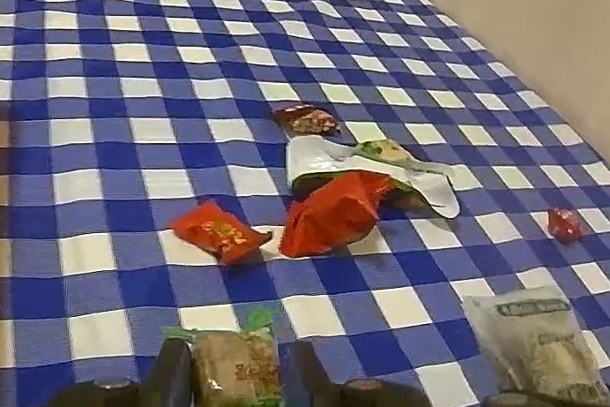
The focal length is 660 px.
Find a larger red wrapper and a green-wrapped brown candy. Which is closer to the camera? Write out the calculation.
Larger red wrapper: pixel (336, 213), depth ≈ 36.2 cm
Green-wrapped brown candy: pixel (233, 374), depth ≈ 13.3 cm
Depths: 13.3 < 36.2
Closer: green-wrapped brown candy
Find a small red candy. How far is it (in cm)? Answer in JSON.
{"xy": [562, 223], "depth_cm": 43.2}
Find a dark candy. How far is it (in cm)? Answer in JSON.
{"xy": [307, 117], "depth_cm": 47.0}
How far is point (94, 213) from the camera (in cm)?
36.8
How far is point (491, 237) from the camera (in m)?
0.423
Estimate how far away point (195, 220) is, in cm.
36.5
